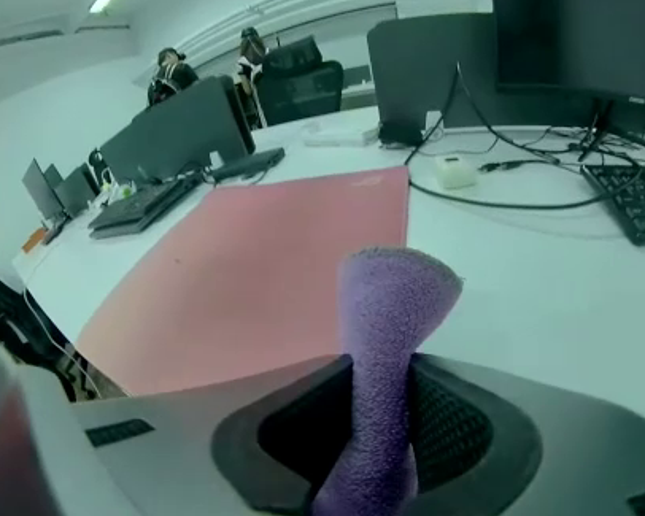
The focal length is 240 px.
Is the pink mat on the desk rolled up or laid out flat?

Laid out flat

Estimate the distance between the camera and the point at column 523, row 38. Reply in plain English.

19.1 centimeters or so.

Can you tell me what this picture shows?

A gripper holds a fuzzy purple cloth over a white office desk with a pink mat, cables and computer equipment, while people are visible in the background.

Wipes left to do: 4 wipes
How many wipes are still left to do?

4 wipes

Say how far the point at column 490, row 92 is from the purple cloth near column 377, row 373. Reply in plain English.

Close to 54.5 centimeters.

